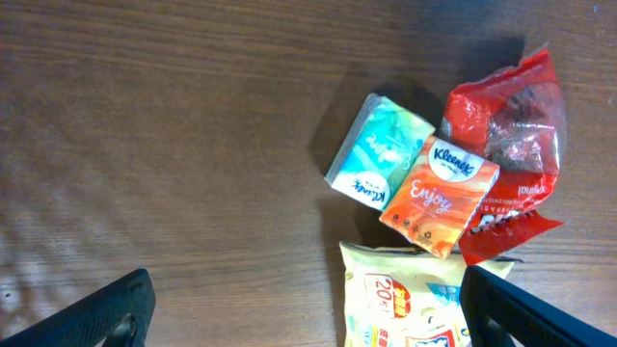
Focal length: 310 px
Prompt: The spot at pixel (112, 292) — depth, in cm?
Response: 7.7 centimeters

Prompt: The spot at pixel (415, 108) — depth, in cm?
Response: 25.3 centimeters

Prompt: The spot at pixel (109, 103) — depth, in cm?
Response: 21.3 centimeters

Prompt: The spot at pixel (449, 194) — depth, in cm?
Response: 21.7 centimeters

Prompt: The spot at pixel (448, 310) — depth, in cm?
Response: 23.3 centimeters

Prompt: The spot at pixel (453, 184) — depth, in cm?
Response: 21.7 centimeters

